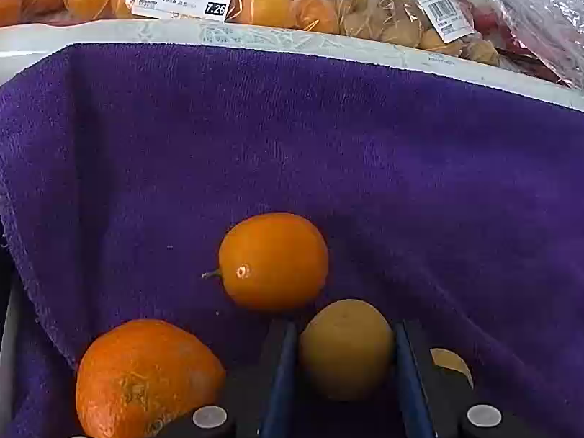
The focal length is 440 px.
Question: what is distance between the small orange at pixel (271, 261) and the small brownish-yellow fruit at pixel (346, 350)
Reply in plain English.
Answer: The distance from the small orange at pixel (271, 261) to the small brownish-yellow fruit at pixel (346, 350) is 33 millimetres.

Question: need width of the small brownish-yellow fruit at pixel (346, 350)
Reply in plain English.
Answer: A grasp on the small brownish-yellow fruit at pixel (346, 350) requires a jaw opening of about 27 millimetres.

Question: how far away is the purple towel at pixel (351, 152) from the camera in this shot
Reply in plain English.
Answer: From the lens, the purple towel at pixel (351, 152) is about 188 millimetres away.

